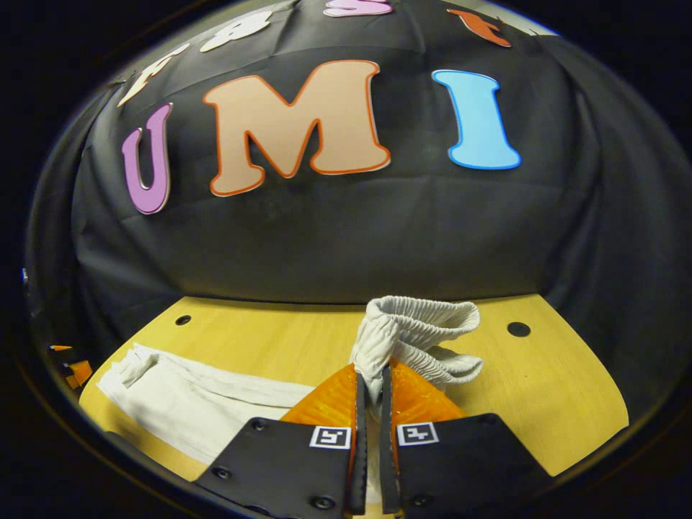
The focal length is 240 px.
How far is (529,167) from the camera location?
0.442 metres

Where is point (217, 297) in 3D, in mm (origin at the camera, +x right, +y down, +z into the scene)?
(-496, 158, 772)

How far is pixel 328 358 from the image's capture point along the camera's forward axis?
0.499 metres

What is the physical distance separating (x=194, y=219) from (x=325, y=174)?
440mm

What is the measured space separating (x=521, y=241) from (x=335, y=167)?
1.881 ft

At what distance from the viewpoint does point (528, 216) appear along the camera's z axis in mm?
500

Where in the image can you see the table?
[556,390]

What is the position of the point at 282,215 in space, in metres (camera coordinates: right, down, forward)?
(-0.158, -0.125, 0.549)

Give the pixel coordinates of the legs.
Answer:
(194, 400)

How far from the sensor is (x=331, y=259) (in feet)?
1.927

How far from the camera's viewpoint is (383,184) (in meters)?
0.495

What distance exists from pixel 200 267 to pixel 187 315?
9.12 inches

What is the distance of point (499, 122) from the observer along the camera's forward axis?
1.315ft

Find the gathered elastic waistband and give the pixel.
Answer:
[411,328]

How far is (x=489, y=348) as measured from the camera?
43.8 centimetres

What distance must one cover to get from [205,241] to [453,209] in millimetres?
724

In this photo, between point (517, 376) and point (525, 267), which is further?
point (525, 267)

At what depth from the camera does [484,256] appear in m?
0.567
